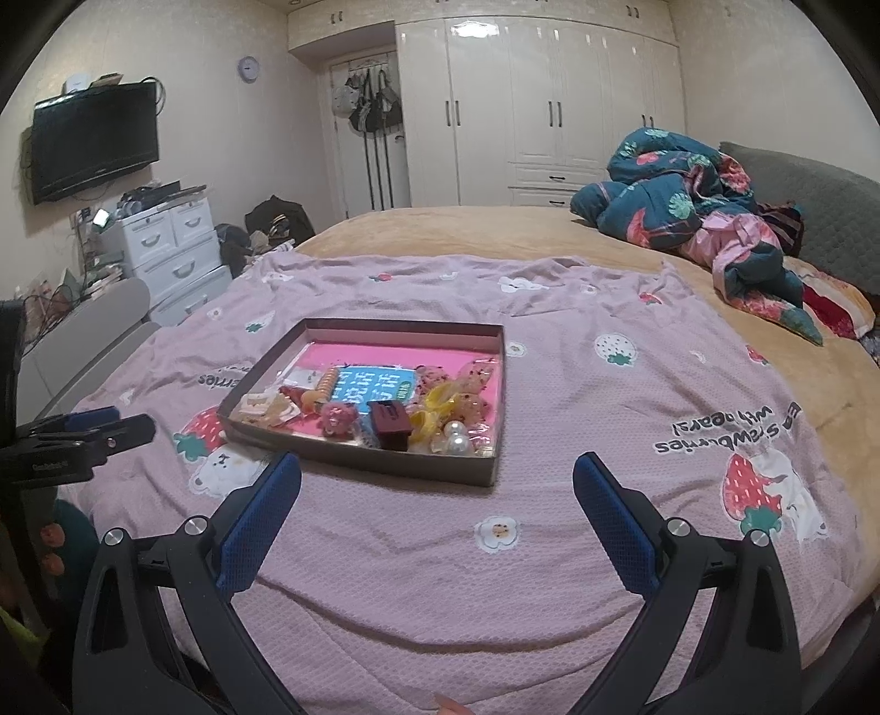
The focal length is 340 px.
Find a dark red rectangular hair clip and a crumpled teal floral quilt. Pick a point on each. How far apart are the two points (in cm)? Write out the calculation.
Dark red rectangular hair clip: at (391, 424), depth ≈ 28.9 cm
Crumpled teal floral quilt: at (676, 191), depth ≈ 81.5 cm
Difference across the image ≈ 105.2 cm
Depth difference = 81.5 − 28.9 = 52.6 cm
Distance = √(difference across the image² + depth difference²) = √(105.2² + 52.6²) = 117.6 cm
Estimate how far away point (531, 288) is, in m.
0.60
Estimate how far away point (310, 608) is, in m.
0.18
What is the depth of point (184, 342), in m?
0.51
